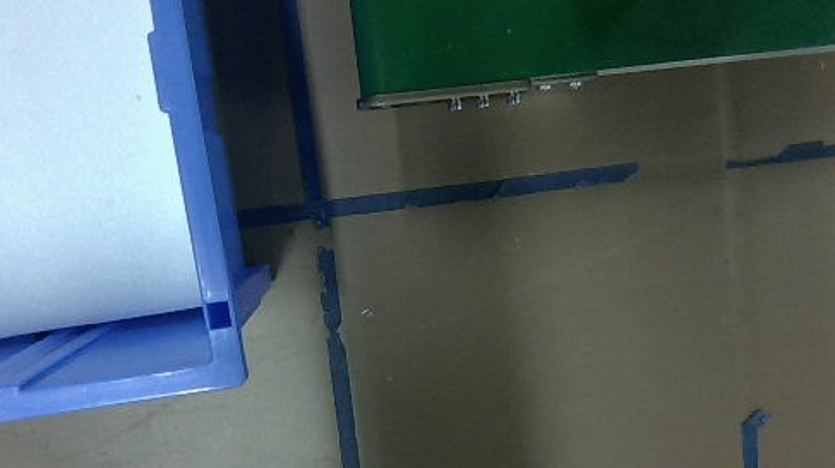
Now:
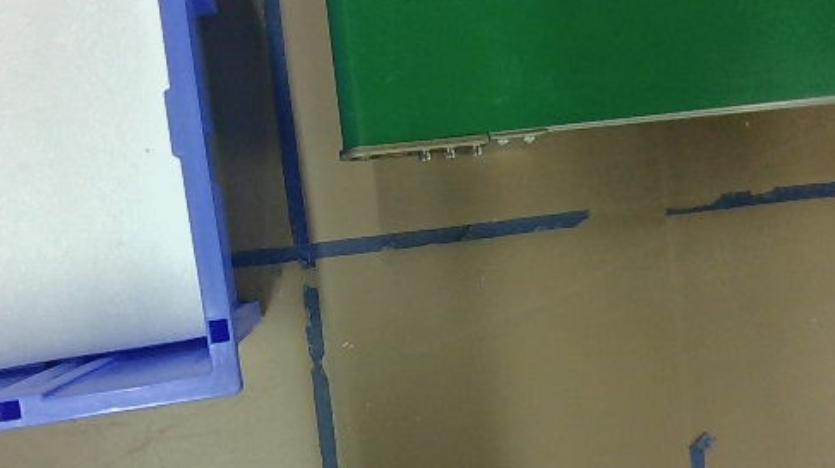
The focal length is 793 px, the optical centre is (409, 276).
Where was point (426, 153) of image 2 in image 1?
[456, 101]
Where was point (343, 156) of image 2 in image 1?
[361, 105]
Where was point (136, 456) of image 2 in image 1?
[138, 432]
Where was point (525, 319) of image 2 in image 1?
[563, 285]
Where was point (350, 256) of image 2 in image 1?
[369, 214]
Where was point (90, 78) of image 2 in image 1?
[71, 12]
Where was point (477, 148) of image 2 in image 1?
[515, 95]
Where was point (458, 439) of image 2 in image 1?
[487, 415]
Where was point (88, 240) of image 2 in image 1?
[75, 200]
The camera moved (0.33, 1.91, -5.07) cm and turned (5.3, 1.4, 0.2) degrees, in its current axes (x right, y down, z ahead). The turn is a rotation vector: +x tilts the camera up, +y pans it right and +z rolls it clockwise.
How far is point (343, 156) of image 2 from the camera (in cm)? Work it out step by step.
Match in image 1: (361, 105)
Lens distortion: small
Corrected for the turn = (361, 105) rotated by (-5.3, -1.4, -0.2) degrees = (342, 180)
Shift in y = 180 - 156 = 24 px
Pixels from centre = 180 - 276 = -96 px
Depth = (focal length × move down - pixels from centre × move ahead) / shift = (793 × 1.91 - (-96) × (-5.07)) / 24 = (1514.63 - 486.72) / 24 = 1027.91 / 24 = 42.8 cm
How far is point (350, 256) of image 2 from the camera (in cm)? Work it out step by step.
Match in image 1: (369, 214)
Lens distortion: small
Corrected for the turn = (369, 214) rotated by (-5.3, -1.4, -0.2) degrees = (350, 288)
Shift in y = 288 - 256 = 32 px
Pixels from centre = 288 - 276 = 12 px
Depth = (focal length × move down - pixels from centre × move ahead) / shift = (793 × 1.91 - 12 × (-5.07)) / 32 = (1514.63 - (-60.84)) / 32 = 1575.47 / 32 = 49.2 cm
